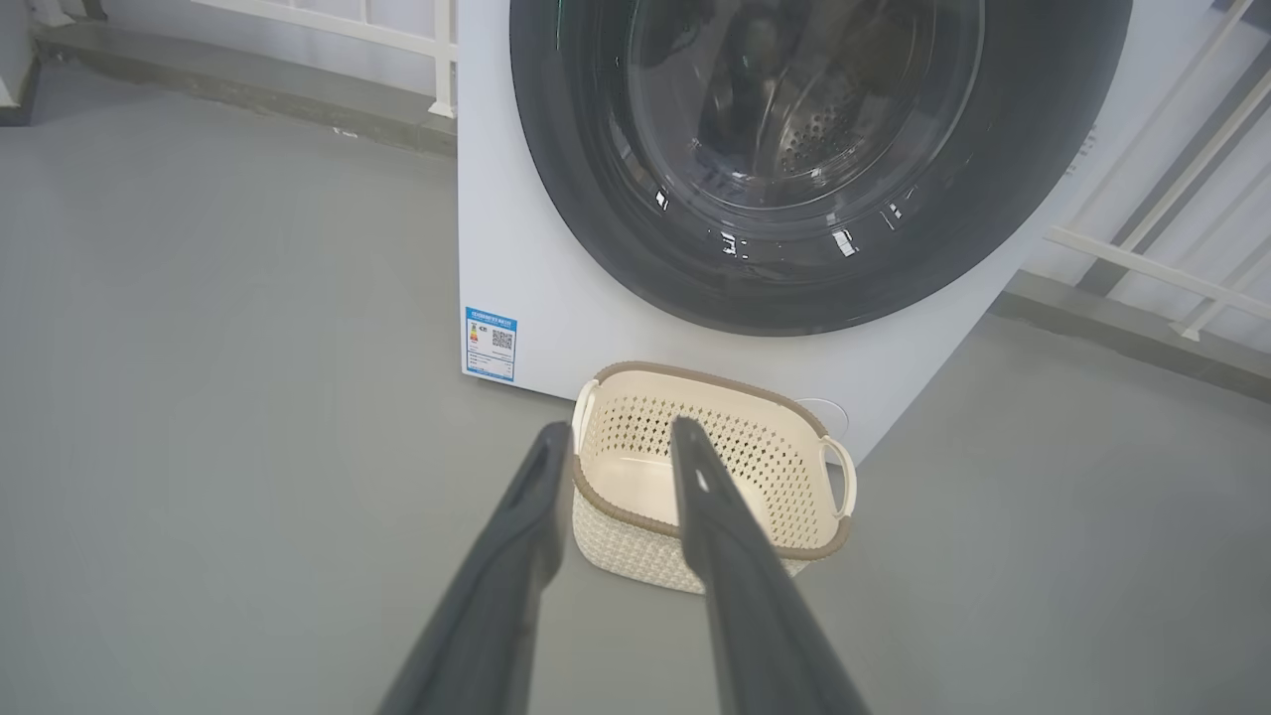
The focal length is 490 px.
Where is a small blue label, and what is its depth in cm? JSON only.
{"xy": [488, 329], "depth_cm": 57.7}
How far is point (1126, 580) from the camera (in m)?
0.615
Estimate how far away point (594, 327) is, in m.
0.558
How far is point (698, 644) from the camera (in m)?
0.444
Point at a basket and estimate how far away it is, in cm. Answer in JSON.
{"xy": [770, 438], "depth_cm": 58.0}
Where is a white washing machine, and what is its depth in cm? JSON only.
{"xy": [770, 175], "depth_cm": 45.6}
